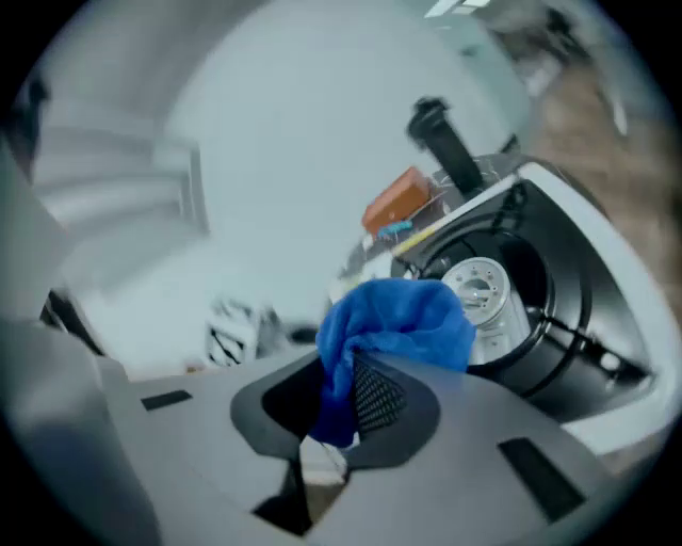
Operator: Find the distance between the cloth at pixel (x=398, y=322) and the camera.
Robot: Somewhere near 10.4 cm.
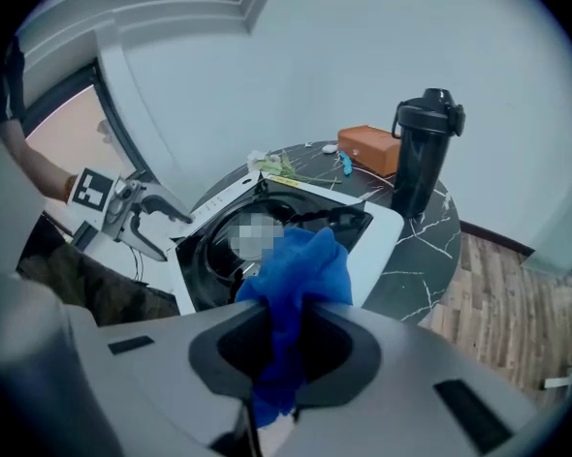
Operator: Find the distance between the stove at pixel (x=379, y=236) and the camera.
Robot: Somewhere near 13.9 cm.
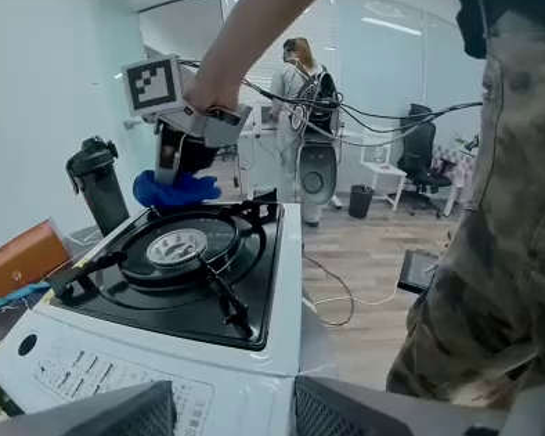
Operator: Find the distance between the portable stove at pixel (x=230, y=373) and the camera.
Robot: Somewhere near 9.2 cm.
